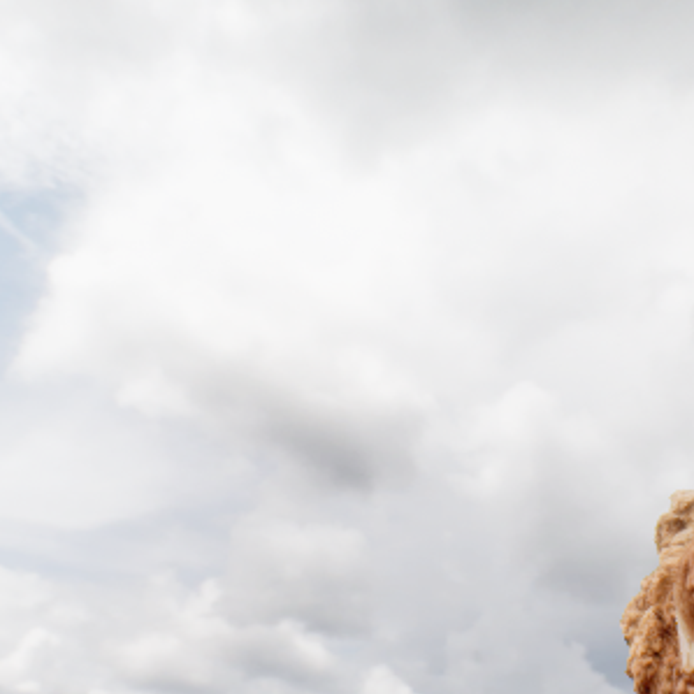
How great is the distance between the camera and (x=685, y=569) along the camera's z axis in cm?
1844

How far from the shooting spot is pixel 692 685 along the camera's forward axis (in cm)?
1812

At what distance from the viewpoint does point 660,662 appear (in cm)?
5538

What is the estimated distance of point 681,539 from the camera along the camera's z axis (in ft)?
217

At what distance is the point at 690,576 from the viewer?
1823 centimetres
